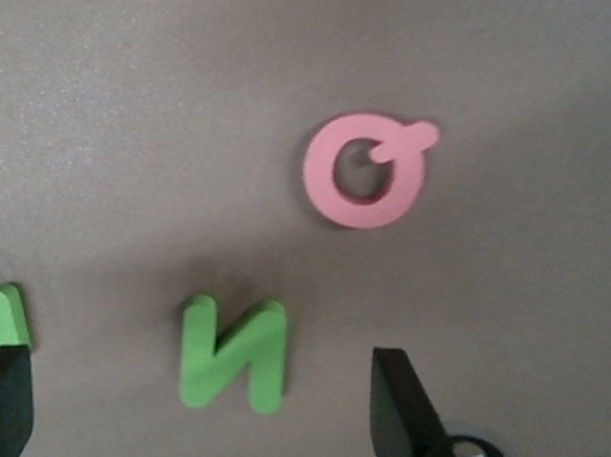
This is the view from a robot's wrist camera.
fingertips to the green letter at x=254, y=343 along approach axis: 1 in.
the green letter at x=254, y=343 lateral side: Right.
